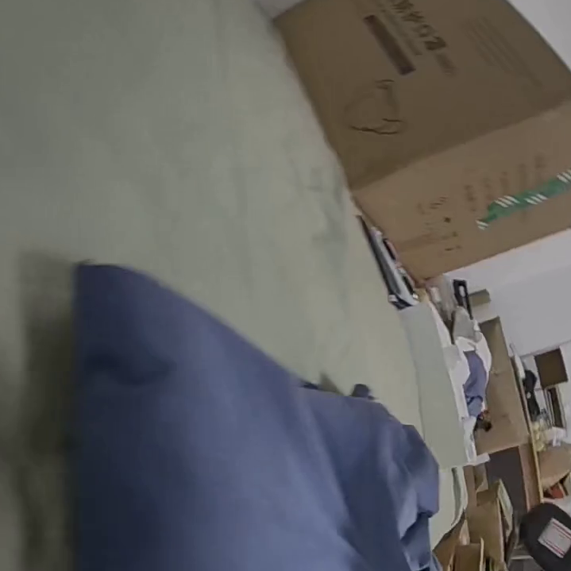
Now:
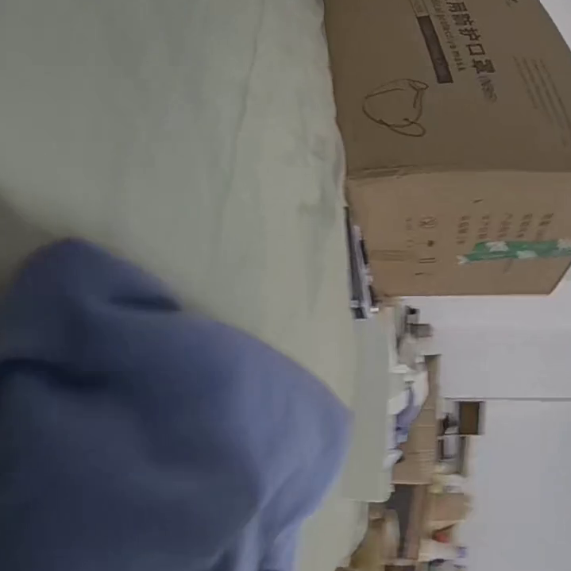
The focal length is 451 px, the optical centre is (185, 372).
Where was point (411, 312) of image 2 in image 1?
[460, 285]
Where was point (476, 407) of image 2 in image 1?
[556, 355]
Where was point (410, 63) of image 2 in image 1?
[372, 65]
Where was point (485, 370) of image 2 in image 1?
[551, 316]
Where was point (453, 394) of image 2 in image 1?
[528, 349]
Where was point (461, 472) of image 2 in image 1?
[560, 423]
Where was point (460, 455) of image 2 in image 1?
[553, 407]
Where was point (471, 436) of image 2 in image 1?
[559, 385]
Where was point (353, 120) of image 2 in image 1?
[341, 136]
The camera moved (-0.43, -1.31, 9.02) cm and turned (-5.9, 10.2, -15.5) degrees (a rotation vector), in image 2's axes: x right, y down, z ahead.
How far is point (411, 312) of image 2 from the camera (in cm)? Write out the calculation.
Same point in image 1: (460, 285)
Lens distortion: too large to triangulate
Depth ≈ 149.2 cm
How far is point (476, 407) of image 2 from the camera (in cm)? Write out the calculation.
Same point in image 1: (556, 355)
Lens distortion: too large to triangulate
Depth ≈ 260.2 cm
